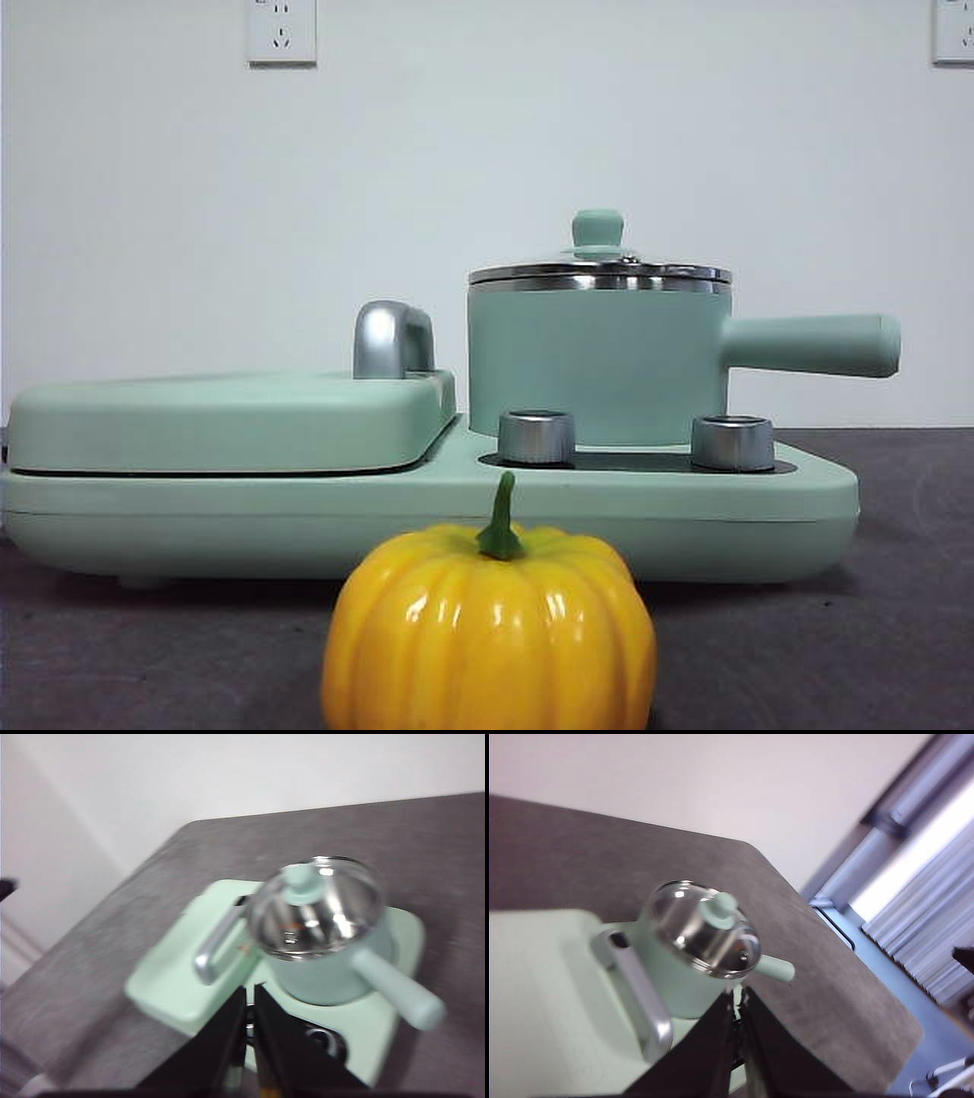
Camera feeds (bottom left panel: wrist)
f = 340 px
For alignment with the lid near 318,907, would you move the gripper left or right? Should be right.
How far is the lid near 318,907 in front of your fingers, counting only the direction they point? Roughly 0.245 m ahead of the tips.
